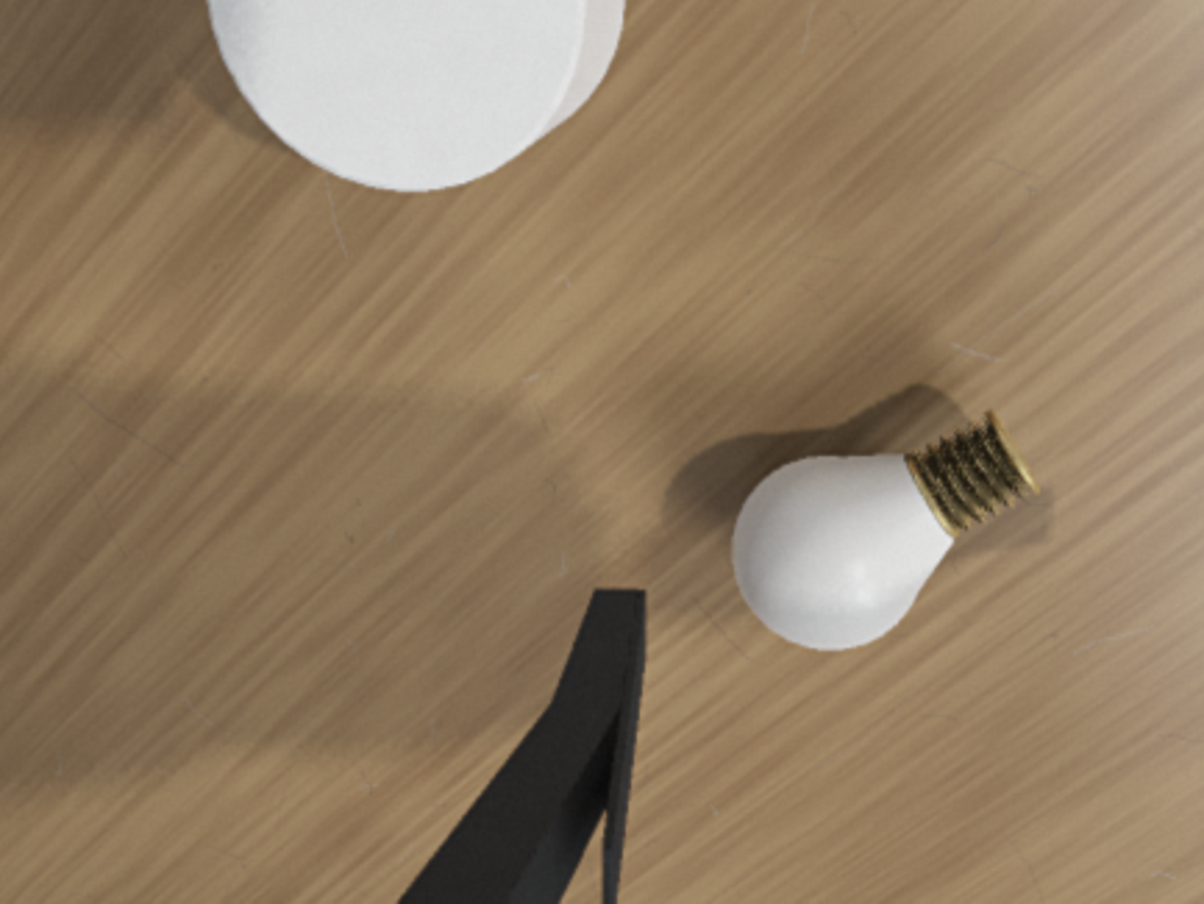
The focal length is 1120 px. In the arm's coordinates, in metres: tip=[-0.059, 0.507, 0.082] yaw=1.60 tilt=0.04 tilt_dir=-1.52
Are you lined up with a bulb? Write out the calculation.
Bulb: pixel (866, 532)
Where the gripper would land: (934, 554)
Gap right in the image ≈ -0.010 m
Gap up in the image ≈ 0.005 m
Image right, in the arm's axes = (cos(yaw), sin(yaw)) = (cos(1.60), sin(1.60)) = (-0.029, 1.000)
Image up, in the arm's axes = (-sin(yaw), cos(yaw)) = (-1.000, -0.029)
Move = gap right × image right + gap up × image up = -0.010 × (-0.029, 1.000) + 0.005 × (-1.000, -0.029) = (-0.005, -0.010) m
Target = tip + move = (-0.059, 0.507) + (-0.005, -0.010) = (-0.064, 0.497) m
Length of the move = √((-0.005)² + (-0.010)²) = 0.011 m
Lined up (within 0.02 m)? 0.011 < 0.02, so yes
